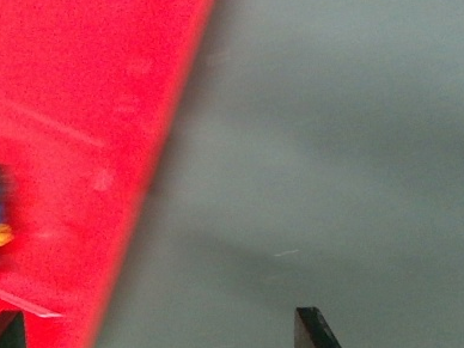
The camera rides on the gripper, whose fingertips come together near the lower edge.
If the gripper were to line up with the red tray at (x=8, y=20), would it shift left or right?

Confirmed: left.

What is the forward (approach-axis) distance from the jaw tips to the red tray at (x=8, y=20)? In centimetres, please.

8.2 centimetres or so.

